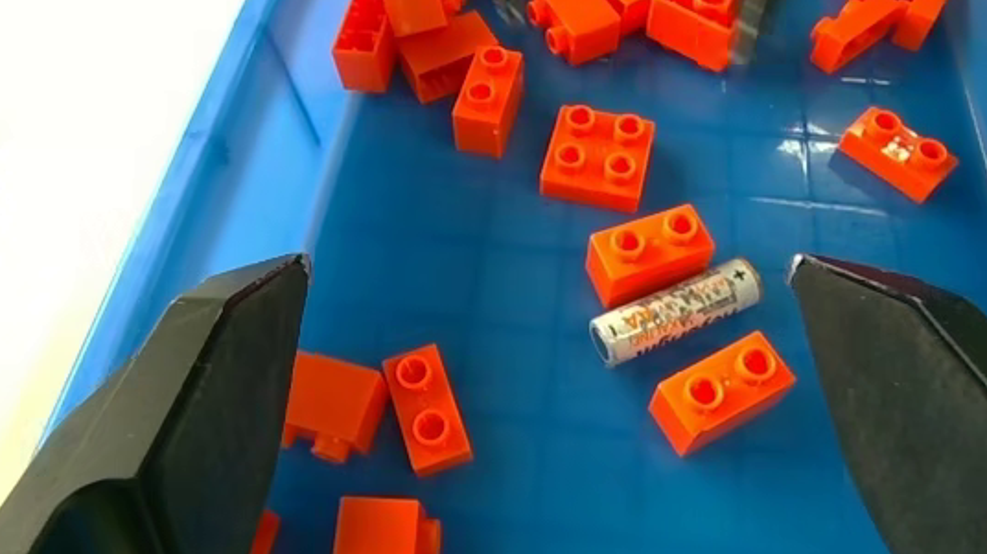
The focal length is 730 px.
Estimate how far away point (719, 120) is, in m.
0.239
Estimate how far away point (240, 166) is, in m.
0.182
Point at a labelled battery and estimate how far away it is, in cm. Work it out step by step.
Location: (665, 315)
Opposite edges: (594, 346), (757, 276)
Size in pixels = √((757 − 594)² + (346 − 276)²) = 177 px
Actual size ≈ 4.8 cm
Distance = focal length × actual size / size in pixels = 730 × 4.8 / 177 = 19.8 cm
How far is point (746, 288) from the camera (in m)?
0.194
